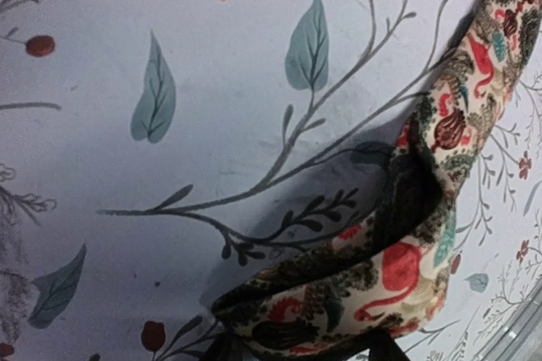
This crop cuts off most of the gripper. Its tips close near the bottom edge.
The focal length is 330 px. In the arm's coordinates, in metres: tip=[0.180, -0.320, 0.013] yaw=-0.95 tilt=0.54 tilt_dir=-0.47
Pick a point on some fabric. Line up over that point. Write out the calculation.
Fabric: pixel (302, 313)
Going straight down, the gripper lands at: (303, 347)
Error right in the image ≈ -0.004 m
Error up in the image ≈ 0.017 m
Image right, in the arm's axes = (cos(yaw), sin(yaw)) = (cos(-0.95), sin(-0.95)) = (0.582, -0.813)
Image up, in the arm's axes = (-sin(yaw), cos(yaw)) = (0.813, 0.582)
Move = error right × image right + error up × image up = -0.004 × (0.582, -0.813) + 0.017 × (0.813, 0.582) = (0.011, 0.013) m
Target = tip + move = (0.180, -0.320) + (0.011, 0.013) = (0.191, -0.307) m
Length of the move = √(0.011² + 0.013²) = 0.017 m
Lined up to begin with (within 0.02 m)? 0.017 < 0.02, so yes
